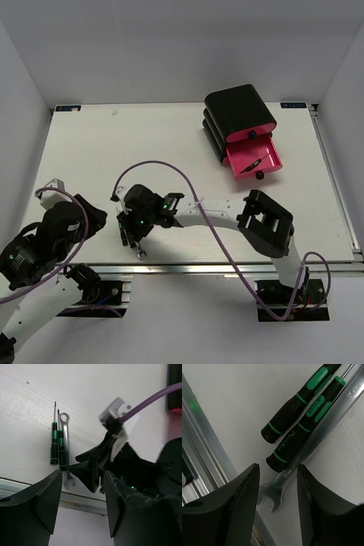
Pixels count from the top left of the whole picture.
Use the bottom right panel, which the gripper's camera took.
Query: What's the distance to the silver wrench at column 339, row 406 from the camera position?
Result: 16.0 centimeters.
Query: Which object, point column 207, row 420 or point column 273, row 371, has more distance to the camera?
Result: Point column 207, row 420.
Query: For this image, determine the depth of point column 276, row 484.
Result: 20.1 centimeters.
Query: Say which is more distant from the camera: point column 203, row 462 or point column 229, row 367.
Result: Point column 203, row 462.
